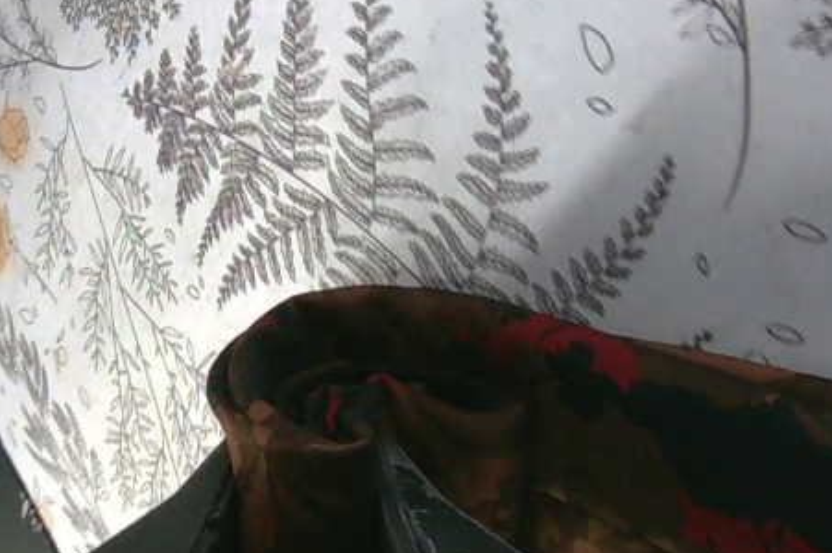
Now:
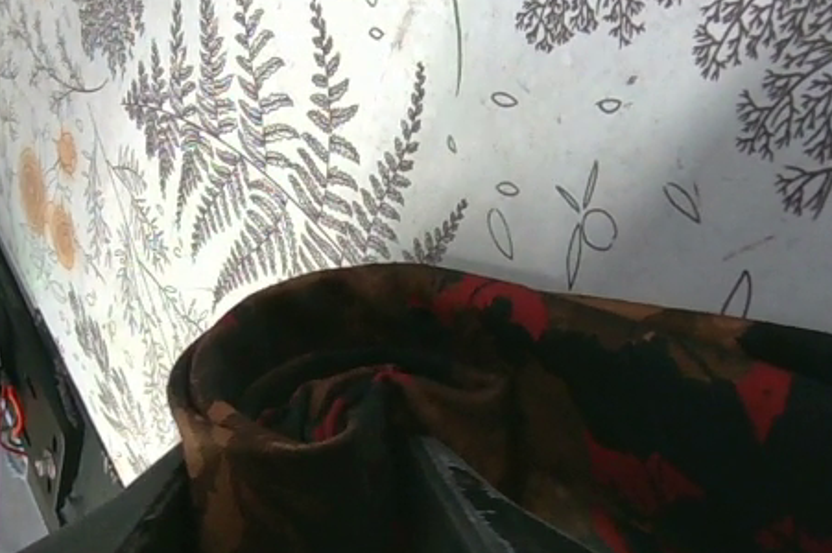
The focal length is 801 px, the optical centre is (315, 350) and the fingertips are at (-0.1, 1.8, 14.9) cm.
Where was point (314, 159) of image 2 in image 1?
[458, 232]
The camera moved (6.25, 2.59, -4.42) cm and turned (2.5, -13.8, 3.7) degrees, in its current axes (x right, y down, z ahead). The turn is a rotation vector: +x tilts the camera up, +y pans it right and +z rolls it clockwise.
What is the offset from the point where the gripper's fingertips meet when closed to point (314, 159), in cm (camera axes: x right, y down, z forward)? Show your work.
In image 1: (458, 232)
Lens distortion: small
With the camera's turn undone = (458, 232) rotated by (-2.5, 13.8, -3.7) degrees = (661, 244)
Parallax in x = 661 - 314 = 347 px
Pixels from centre = 661 - 315 = 346 px
Depth = (focal length * move right - pixels from centre * move ahead) / parallax = (801 * 6.25 - 346 * (-4.42)) / 347 = (5006.25 - (-1529.32)) / 347 = 6535.57 / 347 = 18.8 cm
Right of the camera = (x - centre x) * depth / focal length = (314 - 315) * 18.8 / 801 = 0.0 cm
Down from the camera = (y - centre y) * depth / focal length = (159 - 350) * 18.8 / 801 = -4.5 cm
From the fingertips = (right, down, depth) - fingertips = (0.0, -4.5, 18.8) - (-0.1, 1.8, 14.9) = (0.1, -6.3, 3.9) cm
If I closed now, would that point be between the fingertips? no
